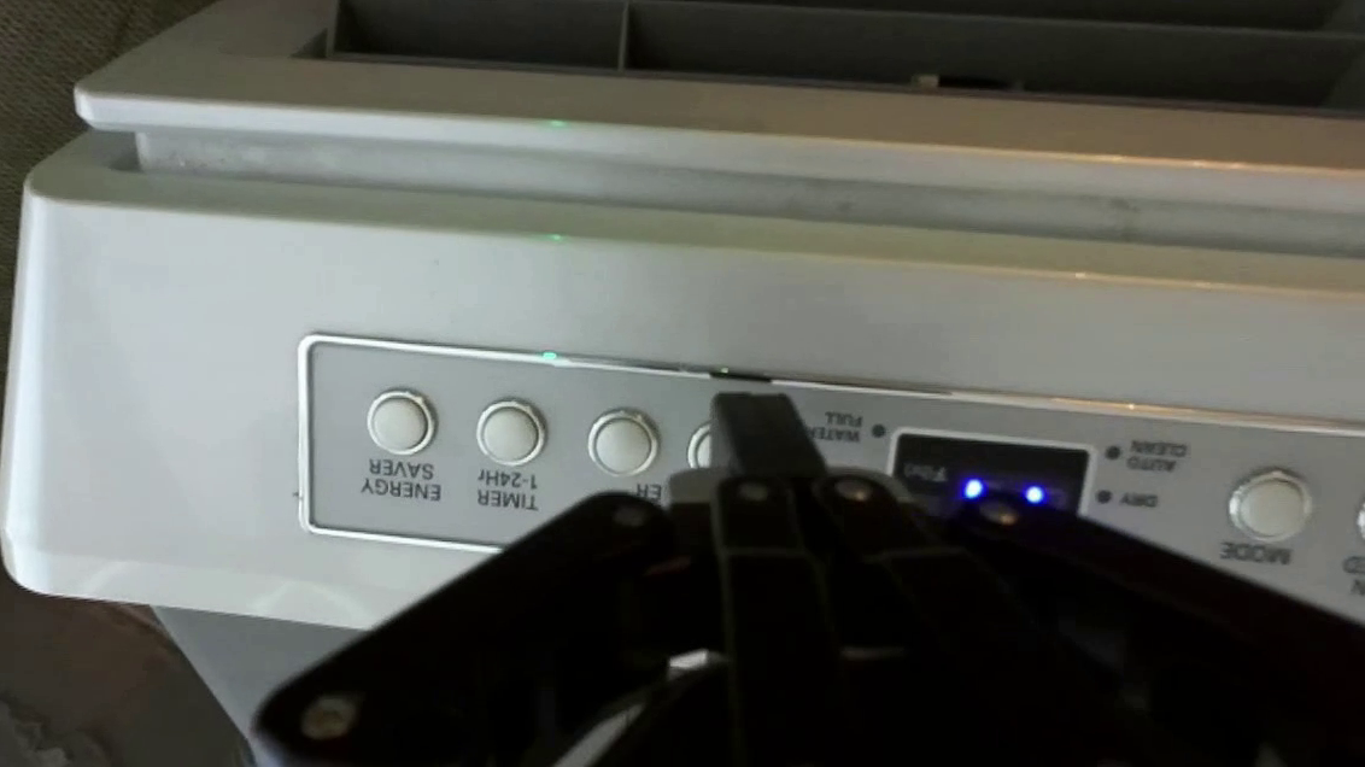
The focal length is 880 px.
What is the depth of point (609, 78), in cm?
21.4
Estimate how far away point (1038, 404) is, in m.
0.187
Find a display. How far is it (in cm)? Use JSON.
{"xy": [938, 461], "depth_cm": 19.3}
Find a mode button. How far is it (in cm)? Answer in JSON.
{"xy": [1271, 505], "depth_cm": 18.7}
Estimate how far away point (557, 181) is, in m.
0.203
